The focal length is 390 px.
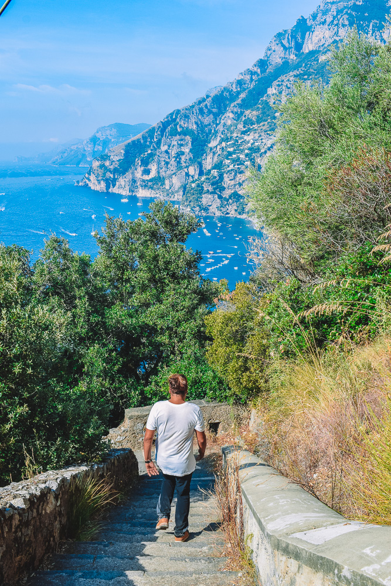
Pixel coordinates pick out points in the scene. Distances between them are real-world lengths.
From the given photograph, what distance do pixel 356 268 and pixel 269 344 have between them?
2.17 meters

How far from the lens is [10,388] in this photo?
432 centimetres

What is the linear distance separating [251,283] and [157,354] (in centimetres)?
553

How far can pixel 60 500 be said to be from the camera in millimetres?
3635

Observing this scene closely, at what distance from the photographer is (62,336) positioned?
17.7 feet

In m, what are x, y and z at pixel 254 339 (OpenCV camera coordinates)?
(1.33, 1.05, 8.84)

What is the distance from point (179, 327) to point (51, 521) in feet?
36.7

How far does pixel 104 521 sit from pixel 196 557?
158 cm

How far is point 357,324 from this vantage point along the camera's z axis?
20.9ft

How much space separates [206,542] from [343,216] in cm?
738

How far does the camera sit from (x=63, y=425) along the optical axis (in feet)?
15.6

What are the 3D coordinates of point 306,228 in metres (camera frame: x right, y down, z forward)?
(2.80, -1.62, 9.81)

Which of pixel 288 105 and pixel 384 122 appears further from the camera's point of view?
pixel 288 105

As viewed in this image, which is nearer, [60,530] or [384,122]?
[60,530]

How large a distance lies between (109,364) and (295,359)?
8383 millimetres

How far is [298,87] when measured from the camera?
1346 cm

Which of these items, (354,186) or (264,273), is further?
(264,273)

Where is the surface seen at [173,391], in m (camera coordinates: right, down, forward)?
(-0.22, 0.99, 3.90)

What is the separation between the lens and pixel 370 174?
8.20 m

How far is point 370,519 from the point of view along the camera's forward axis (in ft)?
7.31

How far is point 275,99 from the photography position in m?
14.7

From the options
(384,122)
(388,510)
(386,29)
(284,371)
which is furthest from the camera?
(386,29)

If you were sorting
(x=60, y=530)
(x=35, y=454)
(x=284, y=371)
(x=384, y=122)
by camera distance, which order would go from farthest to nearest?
(x=384, y=122), (x=284, y=371), (x=35, y=454), (x=60, y=530)
